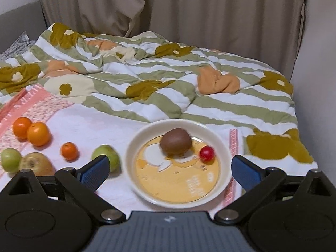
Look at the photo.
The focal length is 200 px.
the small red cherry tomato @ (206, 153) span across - 32 millimeters
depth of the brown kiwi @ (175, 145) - 372 millimeters
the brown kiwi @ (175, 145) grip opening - 60 millimeters
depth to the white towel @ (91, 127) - 447 millimeters
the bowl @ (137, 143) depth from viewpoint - 390 millimeters
